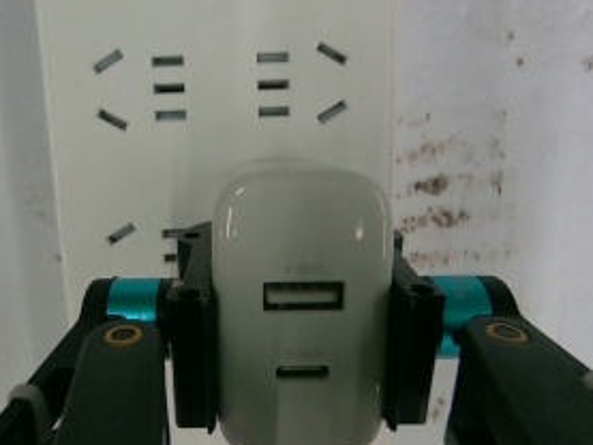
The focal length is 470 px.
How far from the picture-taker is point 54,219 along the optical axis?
0.140 metres

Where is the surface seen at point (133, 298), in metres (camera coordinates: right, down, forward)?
(-0.030, 0.014, 0.083)

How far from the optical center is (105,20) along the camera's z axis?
0.107 m

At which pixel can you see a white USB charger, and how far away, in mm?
[300,298], 83 mm

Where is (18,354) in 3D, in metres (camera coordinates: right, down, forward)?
(-0.094, 0.044, 0.145)

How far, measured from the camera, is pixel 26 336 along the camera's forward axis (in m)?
0.144

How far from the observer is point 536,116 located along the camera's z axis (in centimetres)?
15.5

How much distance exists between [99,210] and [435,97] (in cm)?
10.5

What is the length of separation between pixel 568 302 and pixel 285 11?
133mm

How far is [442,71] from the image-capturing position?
149mm

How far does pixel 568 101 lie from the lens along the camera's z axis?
0.512ft

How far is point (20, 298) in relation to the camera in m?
0.142

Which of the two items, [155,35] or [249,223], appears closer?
[249,223]

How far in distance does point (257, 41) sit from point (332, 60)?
1.9 cm

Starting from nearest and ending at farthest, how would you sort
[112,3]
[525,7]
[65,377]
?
1. [65,377]
2. [112,3]
3. [525,7]

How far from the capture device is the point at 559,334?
0.169 m

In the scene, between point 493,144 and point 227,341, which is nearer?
point 227,341

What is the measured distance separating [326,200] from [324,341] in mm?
26
